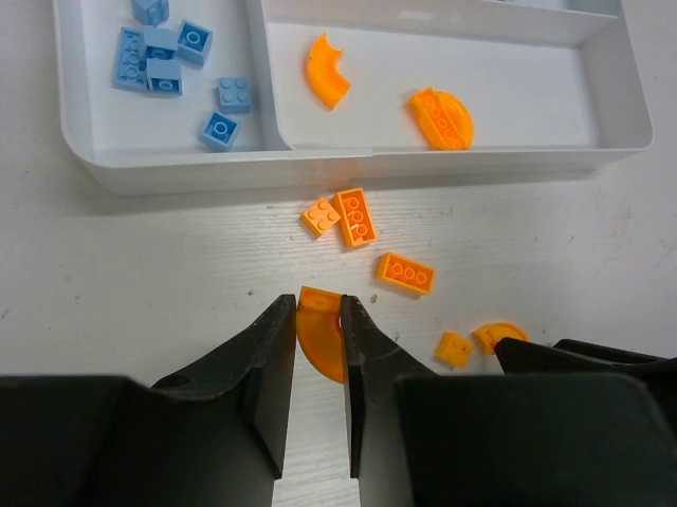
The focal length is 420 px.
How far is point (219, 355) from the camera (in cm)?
9.1
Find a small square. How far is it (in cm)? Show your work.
Location: (234, 89)
Edge pixels: (234, 78), (234, 113)
Apparent span = 113 - 78 = 35 px
Physical span ~ 1.8 cm
Depth = focal length * physical span / apparent span = 420 * 1.8 / 35 = 21.6 cm
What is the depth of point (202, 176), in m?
0.193
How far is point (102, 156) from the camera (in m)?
0.203
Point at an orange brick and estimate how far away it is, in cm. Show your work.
Location: (358, 229)
Edge pixels: (346, 190), (362, 244)
Apparent span = sqrt((362 - 346)**2 + (244 - 190)**2) = 56 px
Physical span ~ 3.3 cm
Depth = focal length * physical span / apparent span = 420 * 3.3 / 56 = 24.8 cm
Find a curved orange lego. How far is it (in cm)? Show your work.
Location: (330, 85)
Edge pixels: (310, 53), (347, 90)
Apparent span = sqrt((347 - 310)**2 + (90 - 53)**2) = 52 px
Physical span ~ 2.9 cm
Depth = focal length * physical span / apparent span = 420 * 2.9 / 52 = 23.4 cm
